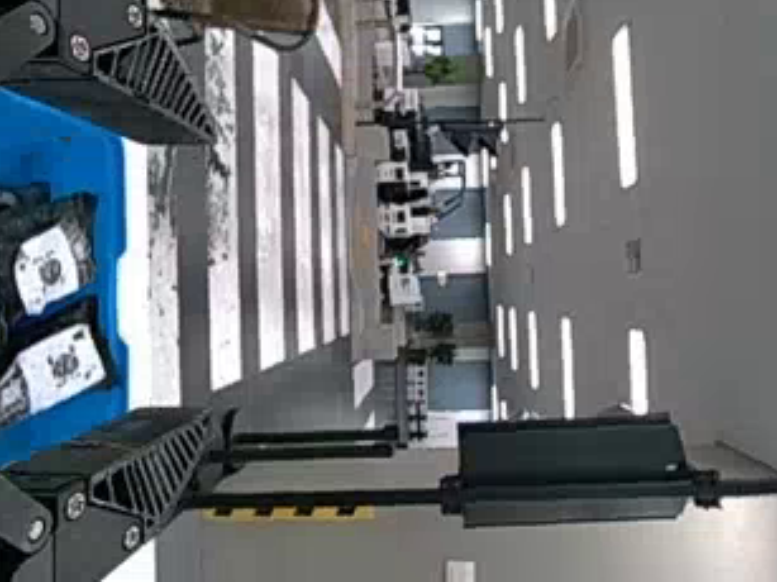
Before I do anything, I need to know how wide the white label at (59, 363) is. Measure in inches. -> It measures about 2.3 in.
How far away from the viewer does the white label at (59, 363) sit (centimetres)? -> Around 46.2 cm.
